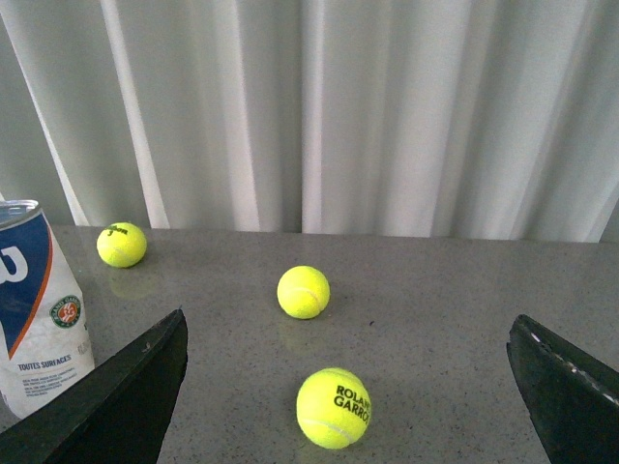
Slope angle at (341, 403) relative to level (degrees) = 31°
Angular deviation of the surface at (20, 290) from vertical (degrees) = 5°
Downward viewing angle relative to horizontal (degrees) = 29°
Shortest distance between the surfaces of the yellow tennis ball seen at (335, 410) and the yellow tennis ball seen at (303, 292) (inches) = 4.9 inches
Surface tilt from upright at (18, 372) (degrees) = 1°
